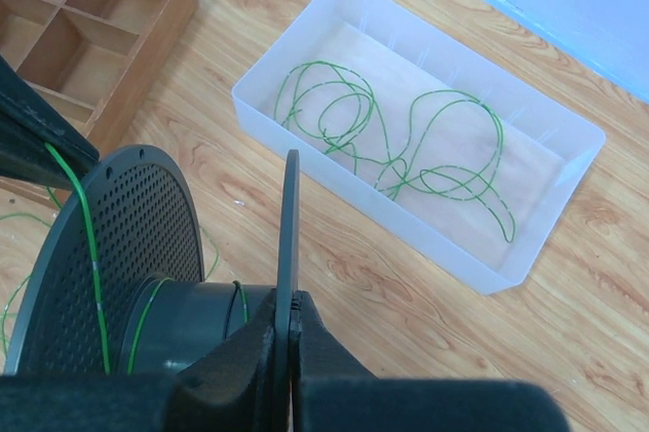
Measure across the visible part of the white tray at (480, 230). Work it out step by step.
Real span ≈ 29.4 cm
Edges: (271, 46), (556, 220)
Span in the image = √((556 − 271)² + (220 − 46)²) = 334 px
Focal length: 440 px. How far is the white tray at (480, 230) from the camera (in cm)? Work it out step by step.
Distance = focal length × real span ÷ span in the image = 440 × 29.4 ÷ 334 = 38.7 cm
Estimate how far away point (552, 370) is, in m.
0.386
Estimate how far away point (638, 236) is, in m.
0.422
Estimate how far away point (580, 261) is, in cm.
41.3
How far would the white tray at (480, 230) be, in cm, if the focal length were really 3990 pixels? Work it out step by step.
Distance = focal length × real span ÷ span in the image = 3990 × 29.4 ÷ 334 = 351.2 cm
